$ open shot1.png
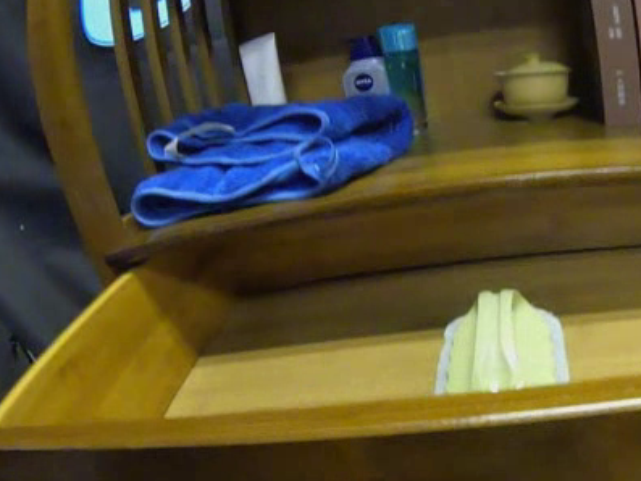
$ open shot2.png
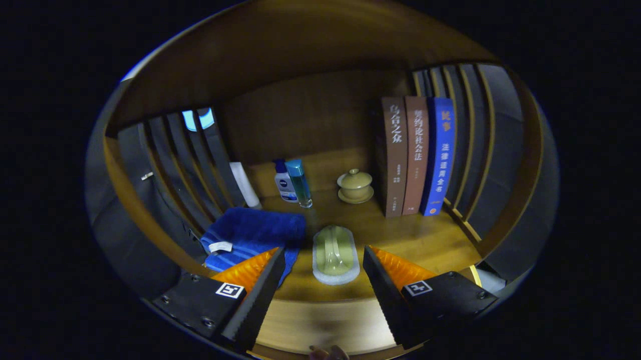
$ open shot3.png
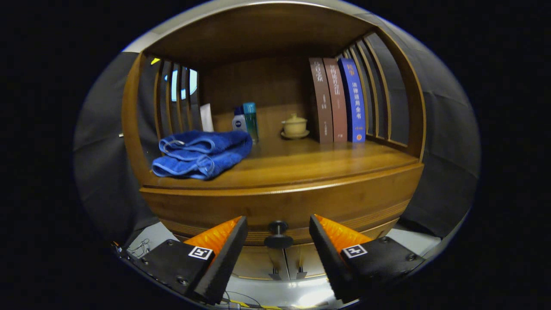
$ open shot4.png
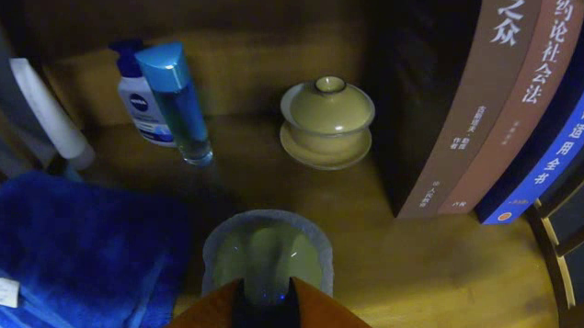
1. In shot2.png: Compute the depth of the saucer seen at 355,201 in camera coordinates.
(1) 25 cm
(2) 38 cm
2
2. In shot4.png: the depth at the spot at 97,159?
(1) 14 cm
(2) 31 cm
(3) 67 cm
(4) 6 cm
2
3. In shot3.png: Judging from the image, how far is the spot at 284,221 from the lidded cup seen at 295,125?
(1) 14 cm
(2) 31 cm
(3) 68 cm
2
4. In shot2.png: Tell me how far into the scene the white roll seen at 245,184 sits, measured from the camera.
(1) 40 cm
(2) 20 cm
1
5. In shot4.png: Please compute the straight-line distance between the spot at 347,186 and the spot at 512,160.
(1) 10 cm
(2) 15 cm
2
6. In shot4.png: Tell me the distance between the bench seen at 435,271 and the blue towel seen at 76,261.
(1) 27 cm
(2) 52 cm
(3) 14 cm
1
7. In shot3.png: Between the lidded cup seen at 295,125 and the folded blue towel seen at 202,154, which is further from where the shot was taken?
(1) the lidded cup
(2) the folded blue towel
1
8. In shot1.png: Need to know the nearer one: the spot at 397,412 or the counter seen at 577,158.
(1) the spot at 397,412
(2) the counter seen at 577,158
1
